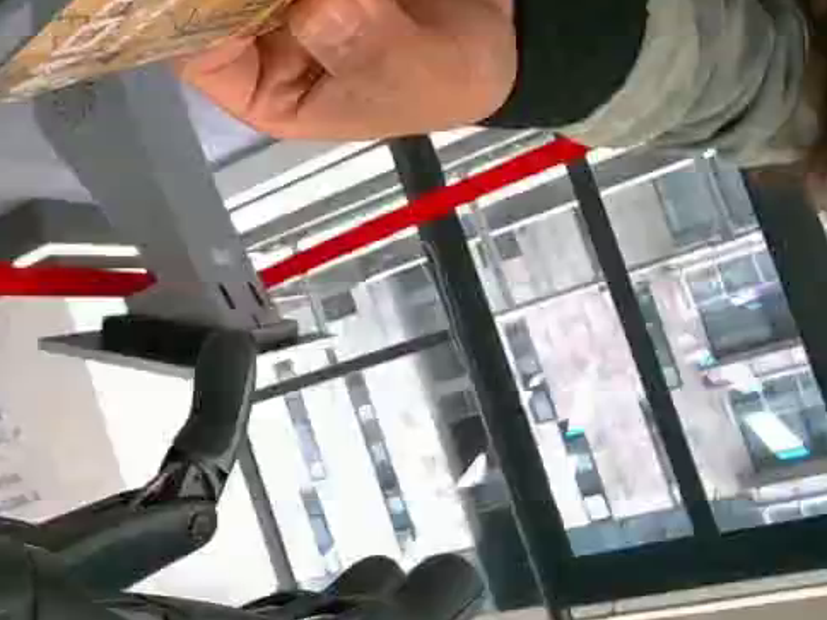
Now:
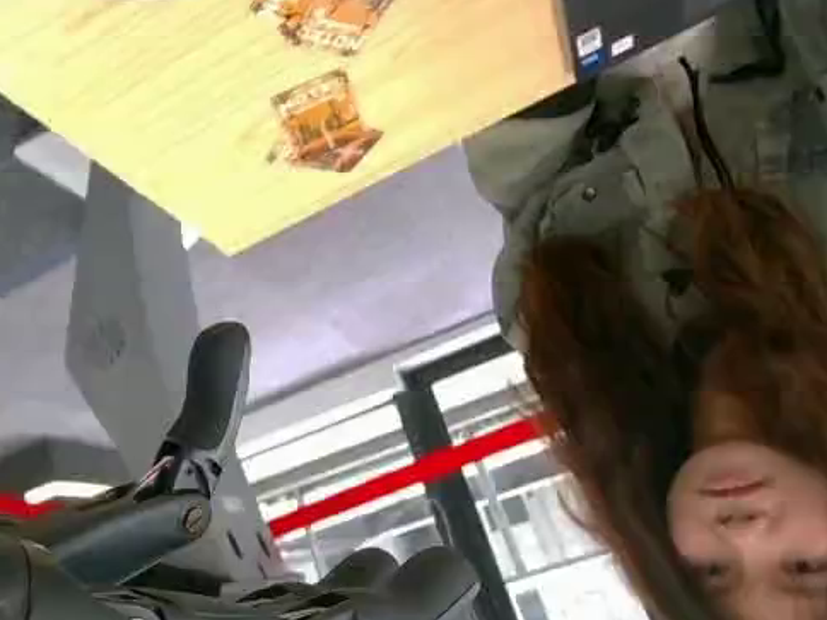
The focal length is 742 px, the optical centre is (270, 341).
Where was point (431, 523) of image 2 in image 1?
[422, 263]
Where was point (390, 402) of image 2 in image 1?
[380, 144]
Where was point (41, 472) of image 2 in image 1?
[30, 237]
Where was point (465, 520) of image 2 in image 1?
[457, 260]
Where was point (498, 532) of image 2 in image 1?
[488, 268]
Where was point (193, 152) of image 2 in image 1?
out of view
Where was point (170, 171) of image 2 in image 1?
out of view
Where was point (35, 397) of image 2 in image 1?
[11, 157]
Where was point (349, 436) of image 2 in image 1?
[340, 180]
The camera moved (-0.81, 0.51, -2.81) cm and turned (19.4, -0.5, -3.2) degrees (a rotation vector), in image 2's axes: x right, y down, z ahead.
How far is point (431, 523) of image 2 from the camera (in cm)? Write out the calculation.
Match in image 1: (422, 263)
Lens distortion: small
Without the rotation = (422, 263) rotated by (-19.4, 0.5, 3.2) degrees = (430, 527)
Shift in y = 527 - 523 = 4 px, too small to triangulate
Depth by eye: about 368.6 cm
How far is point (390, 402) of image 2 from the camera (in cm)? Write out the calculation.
Match in image 1: (380, 144)
Lens distortion: small
Without the rotation = (380, 144) rotated by (-19.4, 0.5, 3.2) degrees = (387, 406)
Shift in y = 406 - 402 = 4 px, too small to triangulate
Depth by eye: about 387.5 cm
